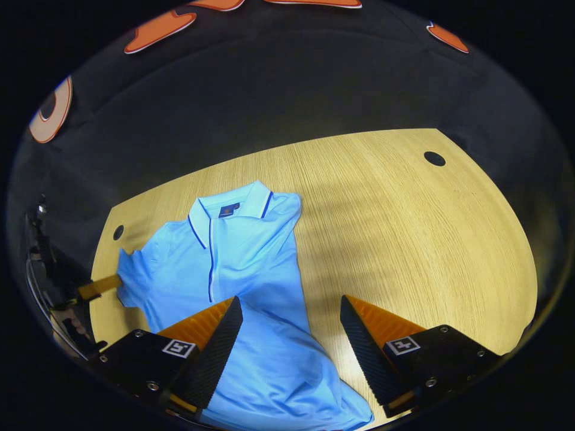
Q1. Looking at this photo, what's the depth of the wooden table at [411, 239]? (in centimeters) Reply in plain English.
A1. The camera sees the wooden table at [411, 239] at a depth of 23.7 centimeters.

Q2. Camera-to-light blue polo shirt at [238, 251] range? (in centimeters) Reply in plain English.
A2. The light blue polo shirt at [238, 251] has a depth from the camera of 28.2 centimeters.

Q3. What's the z-distance of the surface at [383, 96] from the camera? (in centimeters) Reply in plain English.
A3. The z-distance from the camera to the surface at [383, 96] is 29.5 centimeters.

Q4. How far is the surface at [360, 243] from where the picture was taken? (in centimeters) Reply in plain English.
A4. The surface at [360, 243] has a depth from the camera of 25.5 centimeters.

Q5. Tell me the distance between the sleeve at [132, 273] and the light blue polo shirt at [238, 251]. (in centimeters) Reply in plain English.
A5. The sleeve at [132, 273] and the light blue polo shirt at [238, 251] sit about 27.6 centimeters from each other.

